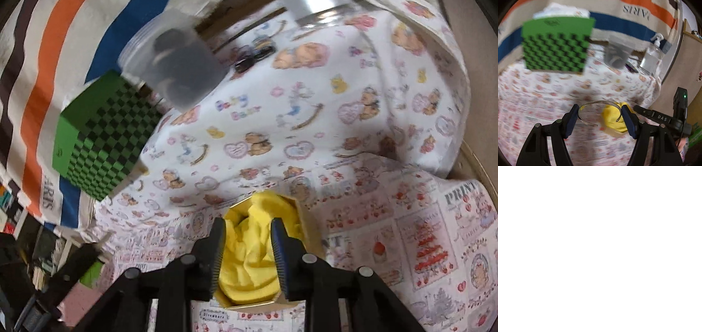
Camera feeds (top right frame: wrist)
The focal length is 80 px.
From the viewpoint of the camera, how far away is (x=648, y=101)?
415 mm

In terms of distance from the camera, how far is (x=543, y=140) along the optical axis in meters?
0.045

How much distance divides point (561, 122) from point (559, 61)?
5.58 inches

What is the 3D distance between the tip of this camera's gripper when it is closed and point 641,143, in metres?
0.095

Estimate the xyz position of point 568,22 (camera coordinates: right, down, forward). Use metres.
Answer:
(-0.059, -0.121, 0.105)

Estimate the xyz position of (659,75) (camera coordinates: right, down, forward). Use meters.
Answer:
(0.344, -0.058, 0.354)

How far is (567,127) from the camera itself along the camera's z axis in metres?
0.066

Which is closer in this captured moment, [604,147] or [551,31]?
[551,31]

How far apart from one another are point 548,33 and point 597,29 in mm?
180

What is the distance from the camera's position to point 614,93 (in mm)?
312

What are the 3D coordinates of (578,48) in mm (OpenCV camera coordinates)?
(-46, -79, 150)

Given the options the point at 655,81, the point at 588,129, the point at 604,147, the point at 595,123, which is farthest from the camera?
the point at 655,81

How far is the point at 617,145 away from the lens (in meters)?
0.185

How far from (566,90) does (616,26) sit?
29.9cm

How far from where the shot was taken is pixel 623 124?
0.227 m

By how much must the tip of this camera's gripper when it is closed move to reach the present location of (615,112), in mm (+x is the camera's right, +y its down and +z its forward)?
(61, 66, 143)

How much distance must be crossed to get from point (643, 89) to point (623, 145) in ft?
0.874

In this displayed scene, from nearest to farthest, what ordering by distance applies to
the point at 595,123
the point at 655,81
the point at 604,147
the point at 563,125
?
the point at 563,125
the point at 604,147
the point at 595,123
the point at 655,81

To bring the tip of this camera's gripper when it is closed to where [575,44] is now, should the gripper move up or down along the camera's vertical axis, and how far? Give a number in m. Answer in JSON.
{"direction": "up", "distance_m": 0.120}

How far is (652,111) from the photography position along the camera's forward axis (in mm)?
142

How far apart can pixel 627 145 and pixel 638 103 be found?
245 mm

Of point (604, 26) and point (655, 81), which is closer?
point (604, 26)

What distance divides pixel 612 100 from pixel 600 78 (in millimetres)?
136

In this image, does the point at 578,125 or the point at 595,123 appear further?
the point at 595,123

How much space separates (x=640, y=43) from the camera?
256 millimetres

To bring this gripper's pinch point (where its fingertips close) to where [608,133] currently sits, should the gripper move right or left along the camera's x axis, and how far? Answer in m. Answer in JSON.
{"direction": "right", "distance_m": 0.028}

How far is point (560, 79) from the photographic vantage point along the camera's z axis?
0.214 meters
